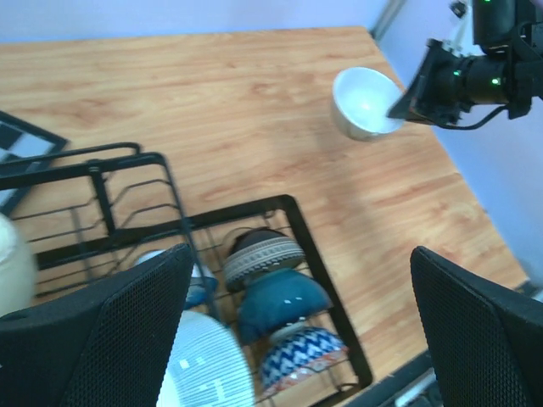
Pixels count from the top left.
Q1. Which one is more in the foreground, point (209,155) or point (449,91)?
A1. point (449,91)

Q2. Can you tell if point (33,370) is more than 4 centimetres away from the camera? Return a boolean.
A2. true

Q3. Report the depth value at point (69,377). Roughly is fine. Spell it out.
A3. eight centimetres

Q4. Give me the range from the camera to point (358,45). Roughly is fine. Spell it out.
A4. eighty-seven centimetres

Q5. depth of point (277,297)
Roughly is fine. Spell it out.
A5. forty-two centimetres

Q6. Under 45 centimetres from the camera, point (210,30)? Return a boolean.
A6. false

